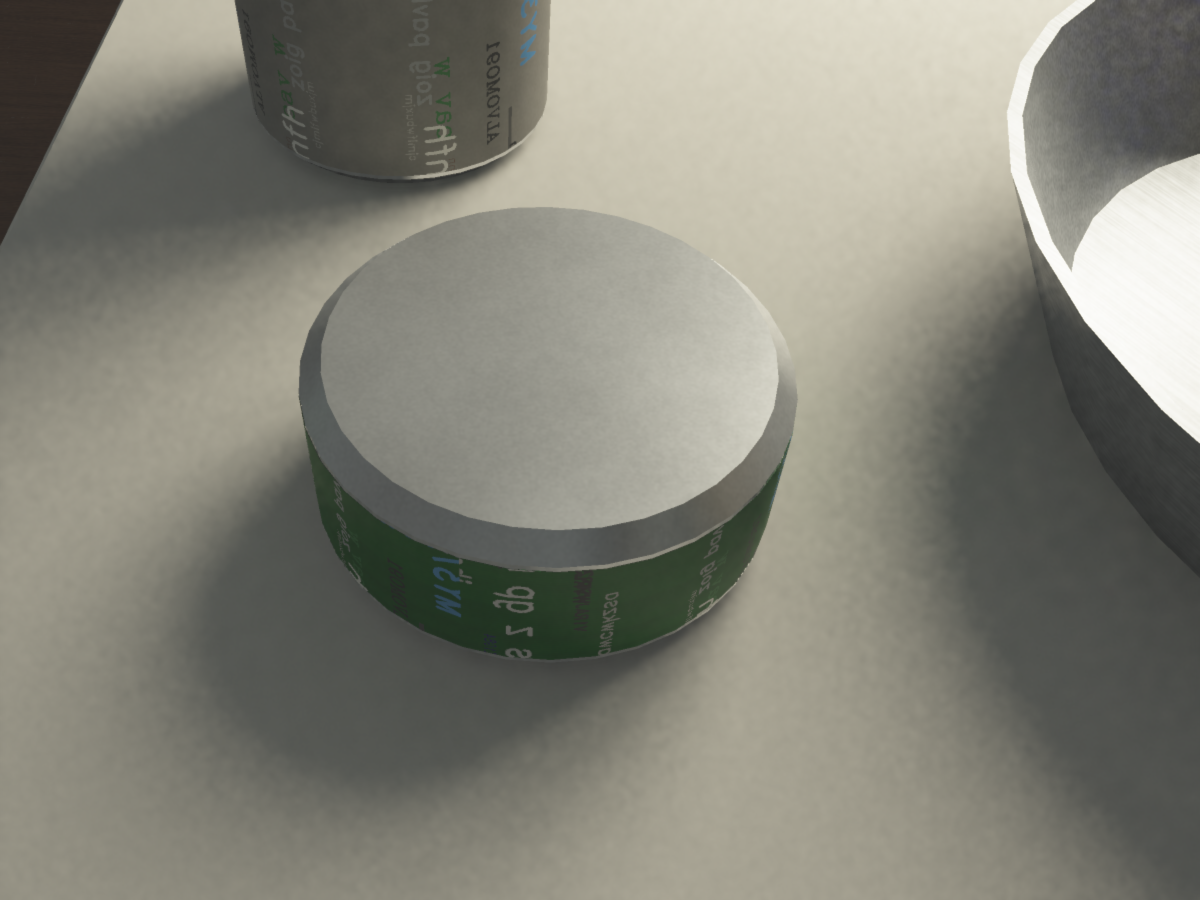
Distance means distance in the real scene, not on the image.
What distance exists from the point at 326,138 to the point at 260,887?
0.169 m

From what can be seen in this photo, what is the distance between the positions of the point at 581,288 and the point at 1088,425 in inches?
4.19

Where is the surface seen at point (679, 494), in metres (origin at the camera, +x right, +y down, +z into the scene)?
(0.012, 0.007, 0.181)

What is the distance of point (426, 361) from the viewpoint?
0.643 feet

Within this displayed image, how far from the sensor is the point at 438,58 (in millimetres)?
257

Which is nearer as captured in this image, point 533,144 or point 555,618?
point 555,618

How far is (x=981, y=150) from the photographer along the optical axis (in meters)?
0.310

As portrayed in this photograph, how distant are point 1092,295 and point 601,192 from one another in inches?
4.57

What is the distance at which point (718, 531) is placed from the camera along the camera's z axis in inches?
7.26

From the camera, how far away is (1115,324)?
0.857ft

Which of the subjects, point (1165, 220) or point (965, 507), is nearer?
point (965, 507)

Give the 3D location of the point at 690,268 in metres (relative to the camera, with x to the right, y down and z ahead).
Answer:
(0.017, -0.033, 0.216)

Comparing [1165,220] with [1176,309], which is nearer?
[1176,309]

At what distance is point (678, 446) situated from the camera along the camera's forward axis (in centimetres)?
18.7

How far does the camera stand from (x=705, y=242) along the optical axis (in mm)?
277

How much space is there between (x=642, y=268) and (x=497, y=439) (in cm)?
4.9

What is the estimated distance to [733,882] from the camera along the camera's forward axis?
6.99 inches
